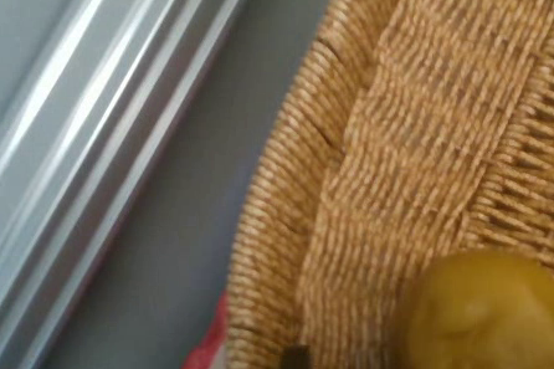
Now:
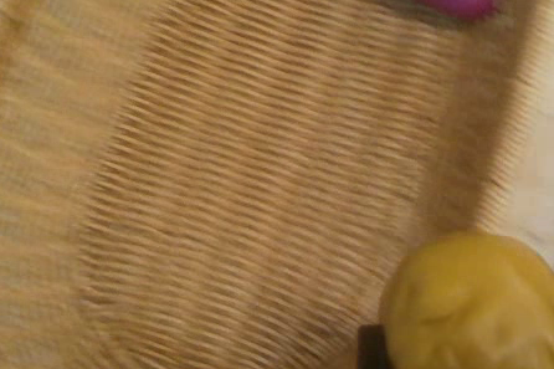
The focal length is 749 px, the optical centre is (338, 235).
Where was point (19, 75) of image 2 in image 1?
[402, 21]
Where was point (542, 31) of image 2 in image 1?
out of view
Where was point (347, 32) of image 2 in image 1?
out of view
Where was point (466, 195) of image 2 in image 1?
out of view
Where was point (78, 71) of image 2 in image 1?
[474, 28]
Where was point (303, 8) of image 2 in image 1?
out of view
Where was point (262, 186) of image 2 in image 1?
out of view
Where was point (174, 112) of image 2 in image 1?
out of view
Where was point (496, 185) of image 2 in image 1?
out of view
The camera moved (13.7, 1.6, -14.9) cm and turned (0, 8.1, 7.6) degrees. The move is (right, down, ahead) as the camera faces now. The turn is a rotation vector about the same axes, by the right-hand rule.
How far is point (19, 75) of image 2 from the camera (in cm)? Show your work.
Match in image 1: (402, 21)
Lens distortion: small
Corrected for the turn = (402, 21) rotated by (0, -8.1, -7.6) degrees = (267, 21)
Parallax in x = 267 − 19 = 248 px
Pixels from centre = 267 − 338 = -71 px
Depth = (focal length × move right − pixels from centre × move ahead) ÷ parallax = (749 × 13.7 − (-71) × (-14.9)) ÷ 248 = (10261.3 − 1057.9) ÷ 248 = 9203.4 ÷ 248 = 37.1 cm
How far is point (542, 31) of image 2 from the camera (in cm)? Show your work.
Match in image 1: out of view, so can't triangulate
Depth by eye ≈ 33.1 cm
